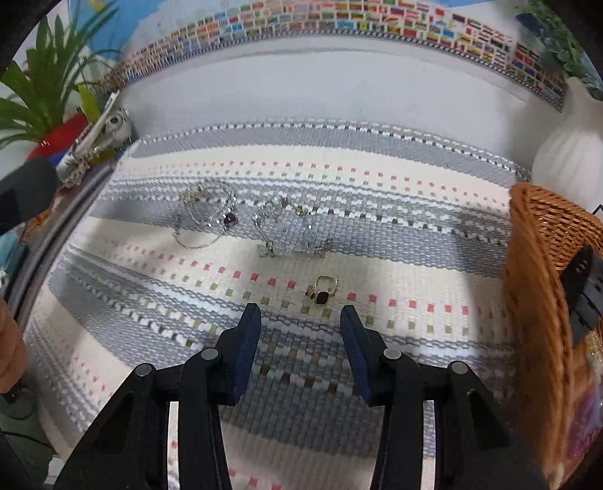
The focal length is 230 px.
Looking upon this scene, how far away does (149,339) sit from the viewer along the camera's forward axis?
0.419ft

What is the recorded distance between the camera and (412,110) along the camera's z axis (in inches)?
8.59

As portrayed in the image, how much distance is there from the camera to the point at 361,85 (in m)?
0.216

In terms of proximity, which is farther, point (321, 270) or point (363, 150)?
point (363, 150)

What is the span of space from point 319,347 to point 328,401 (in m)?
0.031

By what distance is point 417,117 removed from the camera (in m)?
0.223

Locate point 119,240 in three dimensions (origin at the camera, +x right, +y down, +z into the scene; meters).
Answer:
(-0.190, -0.011, 0.189)

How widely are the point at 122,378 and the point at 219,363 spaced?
11.7 centimetres

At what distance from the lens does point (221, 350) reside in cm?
7.9

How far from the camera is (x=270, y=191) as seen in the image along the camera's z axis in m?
0.198

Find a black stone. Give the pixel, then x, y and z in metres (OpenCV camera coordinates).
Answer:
(322, 290), at (0.014, 0.024, 0.140)

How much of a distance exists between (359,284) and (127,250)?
0.209 m

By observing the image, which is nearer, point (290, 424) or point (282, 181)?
point (290, 424)

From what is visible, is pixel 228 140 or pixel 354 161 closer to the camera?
pixel 354 161

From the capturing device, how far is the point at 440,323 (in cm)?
11.8

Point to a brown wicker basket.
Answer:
(543, 271)

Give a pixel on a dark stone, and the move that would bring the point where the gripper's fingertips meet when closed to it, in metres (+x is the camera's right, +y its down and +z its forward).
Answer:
[230, 218], offset (-0.057, -0.062, 0.048)

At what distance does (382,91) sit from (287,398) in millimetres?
305

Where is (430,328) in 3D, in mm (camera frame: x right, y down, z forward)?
(77, 46, 117)

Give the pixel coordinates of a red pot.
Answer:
[61, 136]

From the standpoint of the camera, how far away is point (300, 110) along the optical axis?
0.869 feet
